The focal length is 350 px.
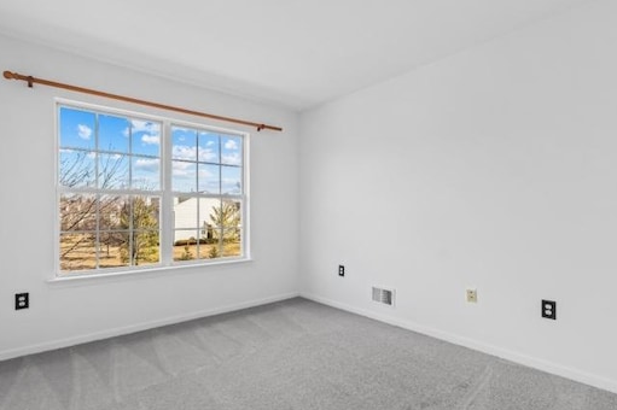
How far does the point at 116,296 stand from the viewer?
3200mm

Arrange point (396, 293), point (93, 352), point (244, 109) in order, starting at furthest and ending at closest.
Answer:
1. point (244, 109)
2. point (396, 293)
3. point (93, 352)

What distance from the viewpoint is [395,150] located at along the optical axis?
143 inches

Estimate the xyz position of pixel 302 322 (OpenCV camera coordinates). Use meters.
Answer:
(-0.07, 1.22, 3.60)

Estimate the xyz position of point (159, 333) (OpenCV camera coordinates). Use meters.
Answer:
(-1.41, 1.22, 3.25)

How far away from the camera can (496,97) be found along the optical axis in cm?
288

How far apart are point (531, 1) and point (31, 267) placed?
418cm

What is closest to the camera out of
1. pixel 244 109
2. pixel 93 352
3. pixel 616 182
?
pixel 616 182

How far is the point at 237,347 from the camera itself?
292 centimetres

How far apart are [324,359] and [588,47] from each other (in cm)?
287

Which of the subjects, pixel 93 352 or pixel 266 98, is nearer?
pixel 93 352

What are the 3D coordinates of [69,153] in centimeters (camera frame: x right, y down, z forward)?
(-214, -45, 311)

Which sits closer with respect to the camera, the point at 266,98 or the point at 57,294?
the point at 57,294

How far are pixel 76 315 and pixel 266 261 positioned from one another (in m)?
2.05

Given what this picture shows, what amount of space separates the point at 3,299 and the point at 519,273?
398 cm

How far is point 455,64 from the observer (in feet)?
10.3

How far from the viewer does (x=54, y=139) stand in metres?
2.92

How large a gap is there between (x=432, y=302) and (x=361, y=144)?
1831 mm

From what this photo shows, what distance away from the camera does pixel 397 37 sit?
286 centimetres

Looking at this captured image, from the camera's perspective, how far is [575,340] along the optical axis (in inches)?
95.1

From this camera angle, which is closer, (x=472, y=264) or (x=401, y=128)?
(x=472, y=264)

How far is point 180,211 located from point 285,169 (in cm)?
148

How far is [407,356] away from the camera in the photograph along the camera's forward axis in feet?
9.08
